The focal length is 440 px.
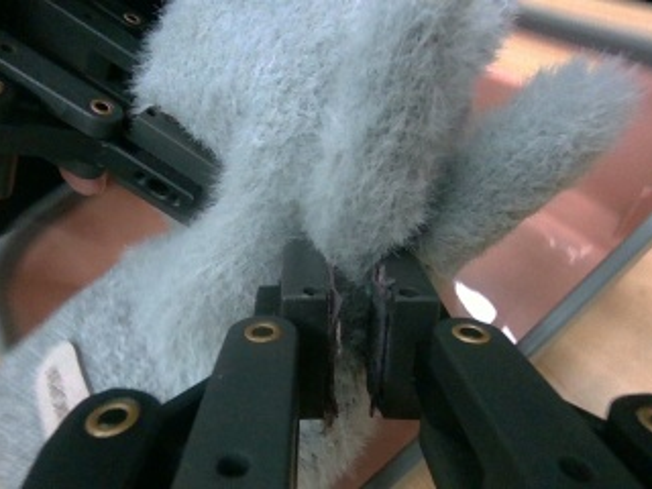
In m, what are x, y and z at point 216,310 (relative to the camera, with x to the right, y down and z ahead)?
(-0.025, 0.015, 0.100)

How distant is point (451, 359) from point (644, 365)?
176mm

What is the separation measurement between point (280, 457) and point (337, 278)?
0.157ft

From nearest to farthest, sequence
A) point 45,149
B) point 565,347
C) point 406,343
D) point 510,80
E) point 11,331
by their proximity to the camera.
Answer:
point 406,343, point 45,149, point 11,331, point 565,347, point 510,80

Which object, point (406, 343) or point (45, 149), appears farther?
point (45, 149)

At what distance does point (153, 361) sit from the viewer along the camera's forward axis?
0.396 ft

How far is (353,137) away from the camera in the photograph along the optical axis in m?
0.086

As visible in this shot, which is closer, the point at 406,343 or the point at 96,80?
the point at 406,343

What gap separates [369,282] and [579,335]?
15.8 cm

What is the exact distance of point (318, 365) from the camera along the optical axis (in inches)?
3.01

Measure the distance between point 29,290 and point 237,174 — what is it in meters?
0.168

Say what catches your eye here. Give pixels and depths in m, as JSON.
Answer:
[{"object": "tray", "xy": [620, 174], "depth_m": 0.213}, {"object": "cloth", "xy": [324, 133], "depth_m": 0.090}]

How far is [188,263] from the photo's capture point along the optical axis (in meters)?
0.101

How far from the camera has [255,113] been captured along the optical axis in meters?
0.093

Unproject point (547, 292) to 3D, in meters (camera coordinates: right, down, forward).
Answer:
(0.105, 0.023, 0.217)

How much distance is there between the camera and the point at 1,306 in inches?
7.24

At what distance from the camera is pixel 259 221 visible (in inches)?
3.72

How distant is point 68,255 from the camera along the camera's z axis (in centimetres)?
22.5
